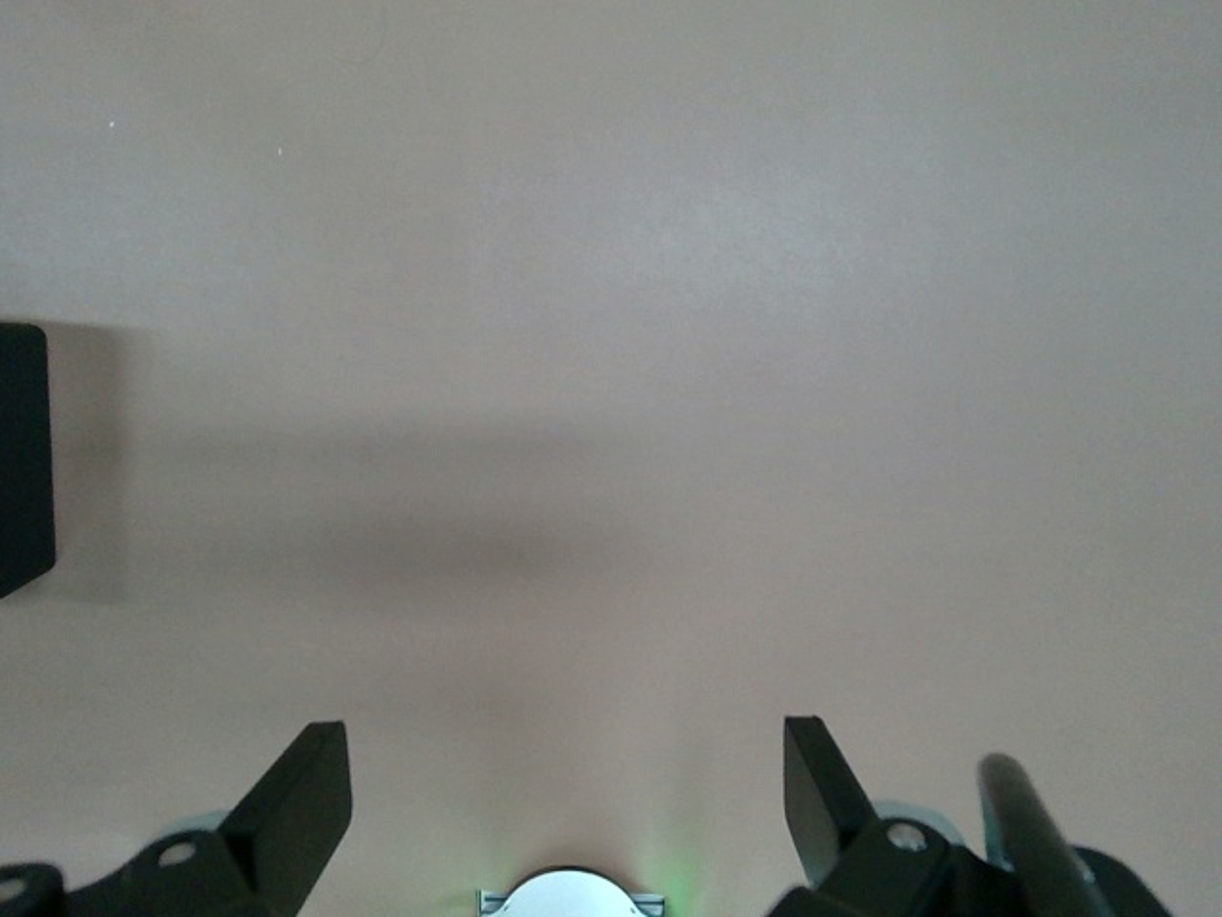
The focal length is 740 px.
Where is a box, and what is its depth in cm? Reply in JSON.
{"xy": [18, 461], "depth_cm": 60.3}
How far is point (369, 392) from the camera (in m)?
0.636
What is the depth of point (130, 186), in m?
0.604
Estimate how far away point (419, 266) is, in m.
0.615
